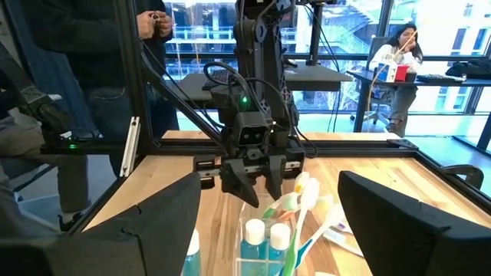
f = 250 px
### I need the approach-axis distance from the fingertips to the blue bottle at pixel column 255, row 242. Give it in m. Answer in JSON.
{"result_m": 0.127}

